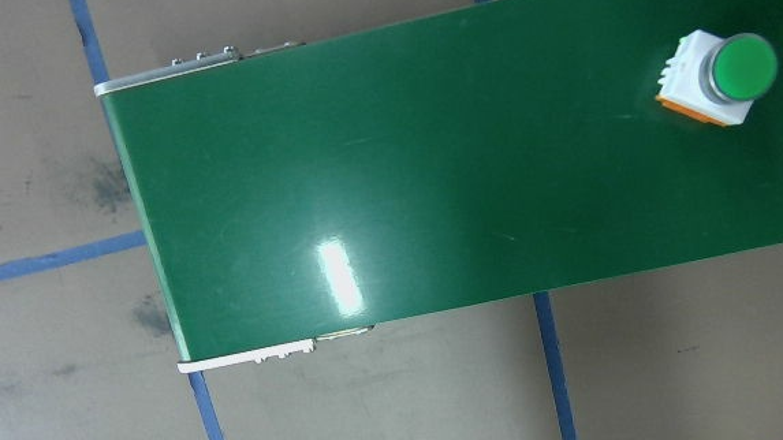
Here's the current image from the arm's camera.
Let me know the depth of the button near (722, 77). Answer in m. 0.286 meters.
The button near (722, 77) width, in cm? Somewhere near 2.9 centimeters.
